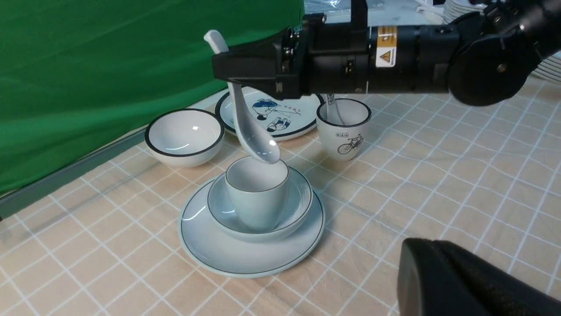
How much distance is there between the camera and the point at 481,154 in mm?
599

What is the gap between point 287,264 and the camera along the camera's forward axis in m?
0.432

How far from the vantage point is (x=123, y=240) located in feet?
1.613

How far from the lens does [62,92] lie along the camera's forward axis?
0.576 meters

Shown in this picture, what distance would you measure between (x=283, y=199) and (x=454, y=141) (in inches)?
13.01

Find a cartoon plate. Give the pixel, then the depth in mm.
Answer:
(271, 116), 690 mm

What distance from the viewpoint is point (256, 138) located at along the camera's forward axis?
43.7 centimetres

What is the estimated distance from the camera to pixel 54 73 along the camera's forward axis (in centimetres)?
55.8

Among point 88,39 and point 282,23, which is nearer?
point 88,39

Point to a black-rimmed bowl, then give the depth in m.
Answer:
[183, 135], 0.612 m

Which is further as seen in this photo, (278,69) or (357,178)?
(357,178)

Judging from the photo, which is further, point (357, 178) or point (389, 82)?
point (357, 178)

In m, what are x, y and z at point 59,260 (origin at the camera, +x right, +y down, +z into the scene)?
(-0.263, 0.115, 0.471)

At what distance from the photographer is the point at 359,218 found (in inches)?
19.90

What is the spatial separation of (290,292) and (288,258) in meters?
0.038

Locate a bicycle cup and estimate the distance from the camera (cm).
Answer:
(343, 131), 53.9 cm

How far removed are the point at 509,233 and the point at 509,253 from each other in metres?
0.032

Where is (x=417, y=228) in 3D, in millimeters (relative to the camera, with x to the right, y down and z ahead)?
(168, 81, 492)

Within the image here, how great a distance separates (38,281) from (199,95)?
41.5cm

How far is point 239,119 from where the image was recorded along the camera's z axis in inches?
16.33
